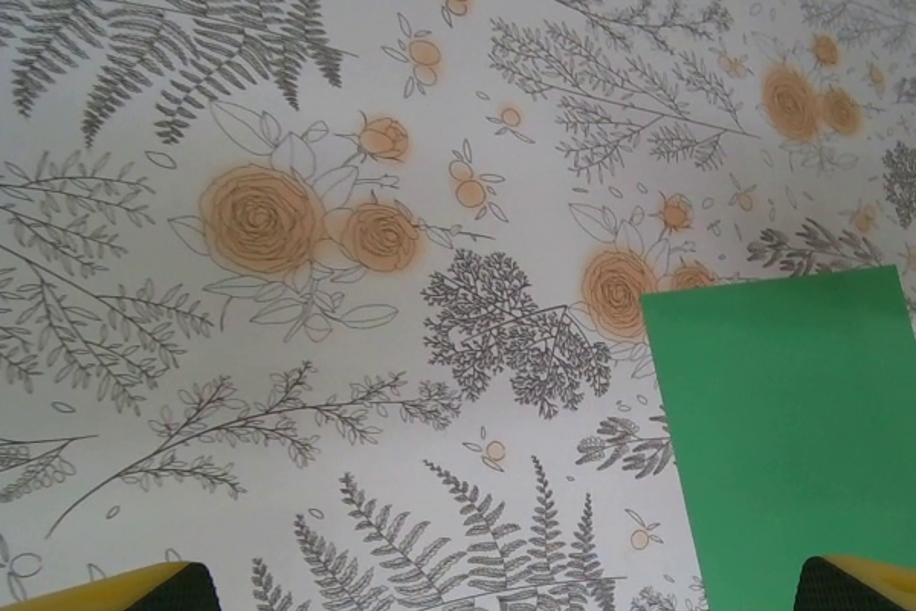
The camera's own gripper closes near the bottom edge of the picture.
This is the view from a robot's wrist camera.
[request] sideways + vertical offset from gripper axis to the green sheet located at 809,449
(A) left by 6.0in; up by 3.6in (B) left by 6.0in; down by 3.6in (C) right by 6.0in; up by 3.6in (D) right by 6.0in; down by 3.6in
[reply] D
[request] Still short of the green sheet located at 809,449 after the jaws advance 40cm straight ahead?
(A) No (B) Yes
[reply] A
